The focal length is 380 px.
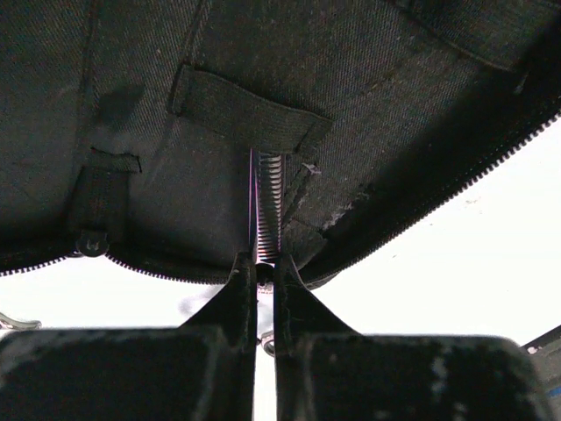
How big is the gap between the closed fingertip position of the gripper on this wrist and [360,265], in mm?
44

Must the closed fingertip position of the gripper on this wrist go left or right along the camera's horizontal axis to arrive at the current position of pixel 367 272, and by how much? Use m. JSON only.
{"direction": "right", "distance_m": 0.044}

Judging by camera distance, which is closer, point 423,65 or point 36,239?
point 423,65

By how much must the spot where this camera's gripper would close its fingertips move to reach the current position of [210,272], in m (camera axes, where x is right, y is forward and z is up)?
(-0.025, 0.008, -0.007)

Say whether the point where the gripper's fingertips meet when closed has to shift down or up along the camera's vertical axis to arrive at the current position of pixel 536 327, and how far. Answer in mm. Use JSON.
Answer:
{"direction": "down", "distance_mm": 44}

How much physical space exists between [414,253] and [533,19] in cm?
9.8

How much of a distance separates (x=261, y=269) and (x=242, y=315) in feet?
0.113

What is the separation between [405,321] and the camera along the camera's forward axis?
20.6 centimetres

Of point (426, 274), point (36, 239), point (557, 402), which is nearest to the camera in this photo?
point (36, 239)

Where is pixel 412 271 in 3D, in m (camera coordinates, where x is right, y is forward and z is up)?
(0.059, 0.169, -0.027)

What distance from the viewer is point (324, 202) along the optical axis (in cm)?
12.8

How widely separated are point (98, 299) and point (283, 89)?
0.535 feet

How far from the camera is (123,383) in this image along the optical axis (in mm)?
31

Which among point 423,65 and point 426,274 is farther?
point 426,274

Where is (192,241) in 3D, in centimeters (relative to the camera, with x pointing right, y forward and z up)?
(-3.4, 14.4, -1.2)

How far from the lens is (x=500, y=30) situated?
0.084 m

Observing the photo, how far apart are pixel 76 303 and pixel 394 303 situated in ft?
0.561

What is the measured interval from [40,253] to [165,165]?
0.061 meters

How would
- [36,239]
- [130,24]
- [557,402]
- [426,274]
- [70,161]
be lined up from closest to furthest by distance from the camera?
[130,24] → [70,161] → [36,239] → [426,274] → [557,402]

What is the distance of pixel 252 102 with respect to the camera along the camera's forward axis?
98mm

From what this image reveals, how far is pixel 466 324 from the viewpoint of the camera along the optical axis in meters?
0.207

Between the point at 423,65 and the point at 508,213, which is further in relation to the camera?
the point at 508,213

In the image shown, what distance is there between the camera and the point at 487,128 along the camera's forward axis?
10.0 cm

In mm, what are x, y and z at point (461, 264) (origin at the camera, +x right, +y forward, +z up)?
(78, 164, -23)

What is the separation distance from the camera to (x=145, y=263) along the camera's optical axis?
0.147 meters

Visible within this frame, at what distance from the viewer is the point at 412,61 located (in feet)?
0.295

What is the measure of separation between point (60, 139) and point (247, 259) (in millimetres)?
68
